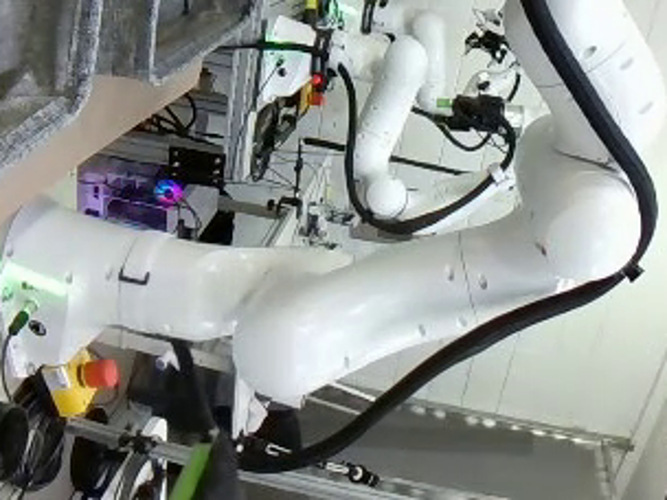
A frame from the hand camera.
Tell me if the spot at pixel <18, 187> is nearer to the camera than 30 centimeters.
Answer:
No.
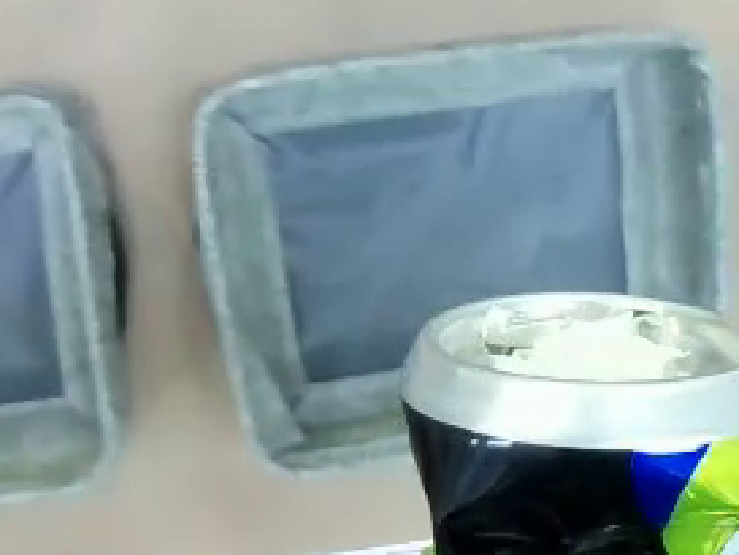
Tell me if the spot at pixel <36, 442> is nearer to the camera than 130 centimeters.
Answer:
Yes.
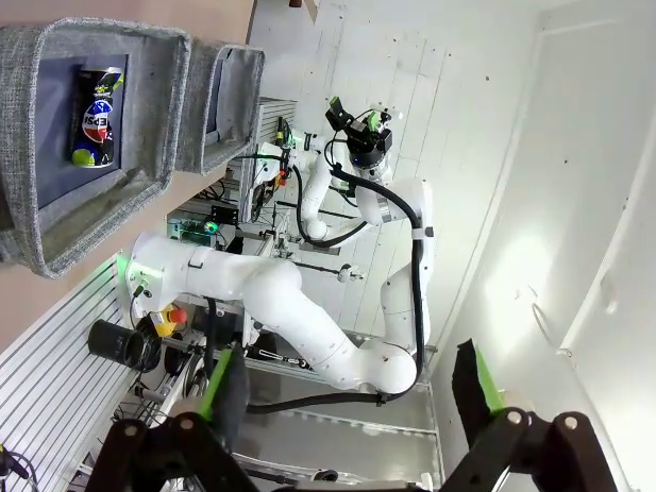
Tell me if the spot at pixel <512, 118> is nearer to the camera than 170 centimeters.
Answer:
No.
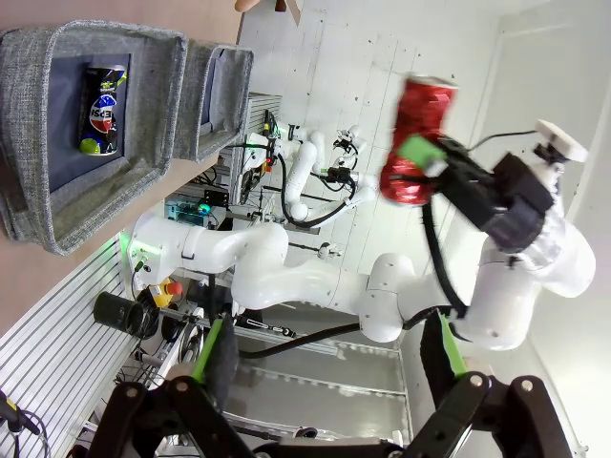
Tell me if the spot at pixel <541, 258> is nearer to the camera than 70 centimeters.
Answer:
Yes.
